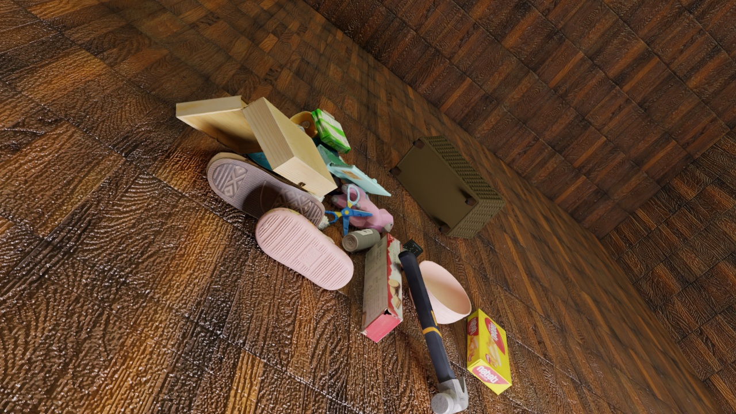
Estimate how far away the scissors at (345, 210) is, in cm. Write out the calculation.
Edges: (325, 213), (358, 188)
Physical size parallel to the image plane ~ 9.1 cm
Apparent size = sqrt((358 - 325)**2 + (213 - 188)**2) = 41 px
Focal length ~ 530 px
Distance from the camera = focal length * physical size / apparent size = 530 * 9.1 / 41 = 117.6 cm
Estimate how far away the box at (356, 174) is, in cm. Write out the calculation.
Edges: (317, 148), (390, 196)
Physical size parallel to the image plane ~ 21.0 cm
Apparent size = sqrt((390 - 317)**2 + (196 - 148)**2) = 87 px
Distance from the camera = focal length * physical size / apparent size = 530 * 21.0 / 87 = 127.9 cm
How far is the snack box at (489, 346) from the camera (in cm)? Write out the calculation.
Edges: (481, 310), (491, 389)
Physical size parallel to the image plane ~ 17.8 cm
Apparent size = sqrt((491 - 481)**2 + (389 - 310)**2) = 80 px
Distance from the camera = focal length * physical size / apparent size = 530 * 17.8 / 80 = 117.9 cm
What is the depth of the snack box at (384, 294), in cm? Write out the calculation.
Edges: (384, 235), (380, 340)
Physical size parallel to the image plane ~ 20.9 cm
Apparent size = sqrt((384 - 380)**2 + (340 - 235)**2) = 105 px
Distance from the camera = focal length * physical size / apparent size = 530 * 20.9 / 105 = 105.5 cm
